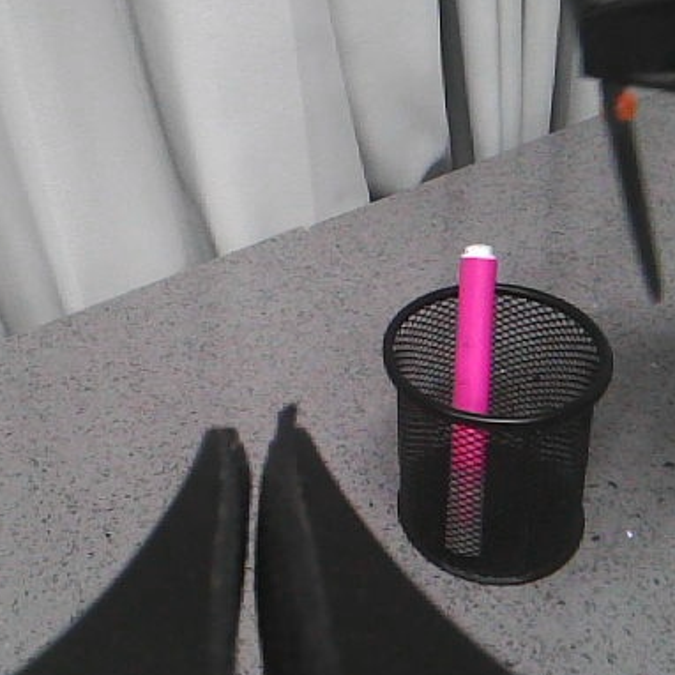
The bin at (499, 430) measures 7.3 cm across.
From one end to the other, the bin at (499, 430) is roughly 12.5 cm.
Given the pen at (470, 384) and the scissors at (608, 50), the farther one from the lens is the pen.
